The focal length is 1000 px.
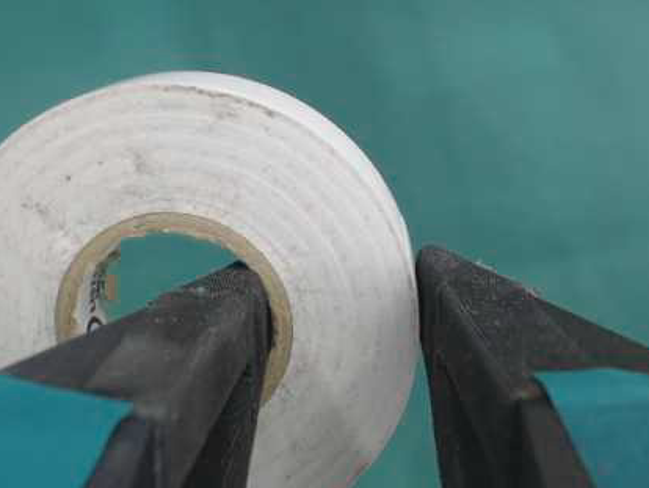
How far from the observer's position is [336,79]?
368 mm

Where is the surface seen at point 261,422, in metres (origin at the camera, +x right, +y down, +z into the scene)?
(-0.010, 0.028, 0.155)

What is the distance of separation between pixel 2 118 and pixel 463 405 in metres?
0.28

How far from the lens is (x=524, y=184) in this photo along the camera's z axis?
14.38 inches

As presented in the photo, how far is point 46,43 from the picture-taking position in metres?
0.37

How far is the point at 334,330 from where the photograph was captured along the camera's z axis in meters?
0.15

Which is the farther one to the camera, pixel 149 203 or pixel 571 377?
pixel 149 203

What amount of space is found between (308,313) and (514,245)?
0.740 ft

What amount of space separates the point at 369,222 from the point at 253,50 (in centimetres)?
23.4

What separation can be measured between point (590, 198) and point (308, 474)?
0.774ft

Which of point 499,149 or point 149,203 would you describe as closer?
point 149,203

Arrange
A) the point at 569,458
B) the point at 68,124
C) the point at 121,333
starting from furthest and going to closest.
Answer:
the point at 68,124 > the point at 121,333 > the point at 569,458

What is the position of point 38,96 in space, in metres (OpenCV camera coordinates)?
(-0.106, -0.054, 0.369)

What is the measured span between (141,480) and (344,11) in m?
0.30

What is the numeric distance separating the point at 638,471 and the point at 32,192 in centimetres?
9.4

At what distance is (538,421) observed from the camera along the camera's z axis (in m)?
0.10

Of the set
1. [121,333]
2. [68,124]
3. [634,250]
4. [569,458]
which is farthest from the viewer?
[634,250]

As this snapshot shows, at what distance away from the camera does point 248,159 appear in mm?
143

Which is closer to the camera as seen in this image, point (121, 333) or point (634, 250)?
point (121, 333)

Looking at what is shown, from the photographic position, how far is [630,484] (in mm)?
84

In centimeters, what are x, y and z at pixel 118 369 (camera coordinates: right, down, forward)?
(-2.1, 1.3, 10.4)

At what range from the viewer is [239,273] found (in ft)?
0.49

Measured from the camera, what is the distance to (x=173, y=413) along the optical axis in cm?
9.4
